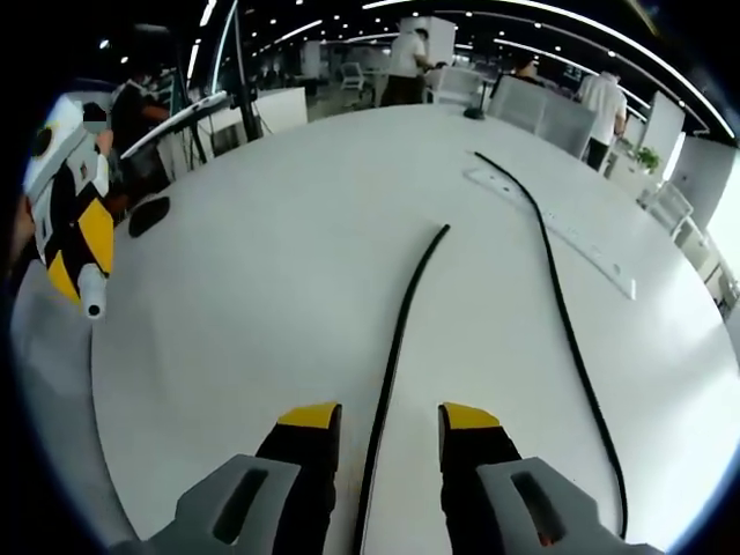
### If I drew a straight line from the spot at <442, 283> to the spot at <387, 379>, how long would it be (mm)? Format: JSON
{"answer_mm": 93}

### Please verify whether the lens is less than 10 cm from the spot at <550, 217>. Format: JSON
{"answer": false}

